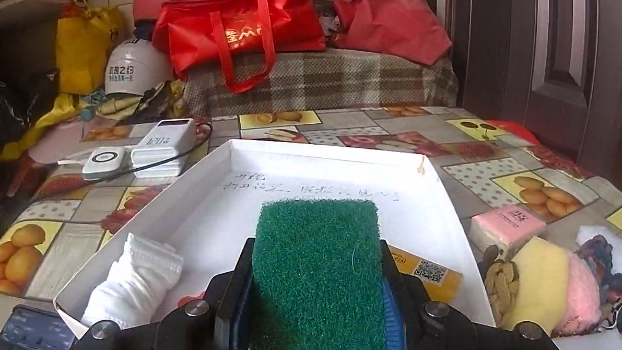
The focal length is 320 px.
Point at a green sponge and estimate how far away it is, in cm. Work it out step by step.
Pixel: (318, 286)
Edge pixels: (252, 286), (383, 286)
Apparent span = 383 - 252 = 131 px
True span ≈ 3.9 cm
Depth = focal length * true span / apparent span = 320 * 3.9 / 131 = 9.5 cm
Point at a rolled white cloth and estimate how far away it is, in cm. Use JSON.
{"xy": [137, 286], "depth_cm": 17.4}
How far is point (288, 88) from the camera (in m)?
0.772
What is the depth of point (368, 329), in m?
0.085
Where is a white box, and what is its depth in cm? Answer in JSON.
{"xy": [444, 196], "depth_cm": 27.9}
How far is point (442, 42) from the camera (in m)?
0.753
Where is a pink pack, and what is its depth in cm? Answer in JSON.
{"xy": [506, 226], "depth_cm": 25.4}
